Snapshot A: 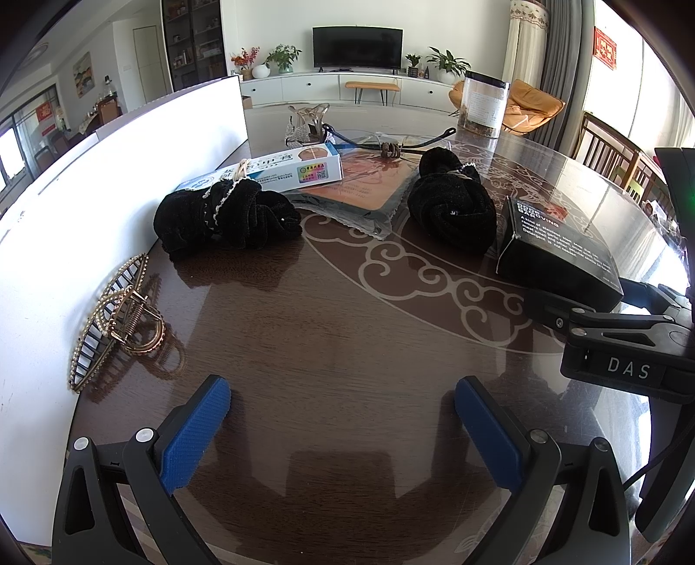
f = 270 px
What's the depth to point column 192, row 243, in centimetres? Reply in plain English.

The depth is 16.1 centimeters.

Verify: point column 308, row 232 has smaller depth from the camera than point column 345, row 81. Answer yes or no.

yes

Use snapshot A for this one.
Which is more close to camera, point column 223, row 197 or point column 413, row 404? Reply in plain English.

Point column 413, row 404, I think.

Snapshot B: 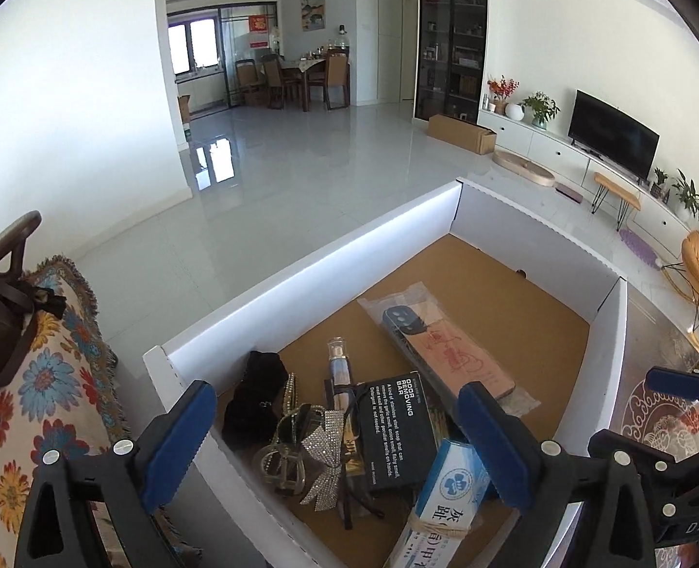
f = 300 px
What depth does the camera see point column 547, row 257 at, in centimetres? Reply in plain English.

39.9 centimeters or so.

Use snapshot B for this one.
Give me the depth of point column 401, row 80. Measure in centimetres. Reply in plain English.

Looks like 400.5 centimeters.

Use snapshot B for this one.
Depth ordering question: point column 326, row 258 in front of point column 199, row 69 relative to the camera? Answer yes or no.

yes

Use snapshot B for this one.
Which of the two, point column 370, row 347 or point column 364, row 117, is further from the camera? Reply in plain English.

Point column 364, row 117 is further.

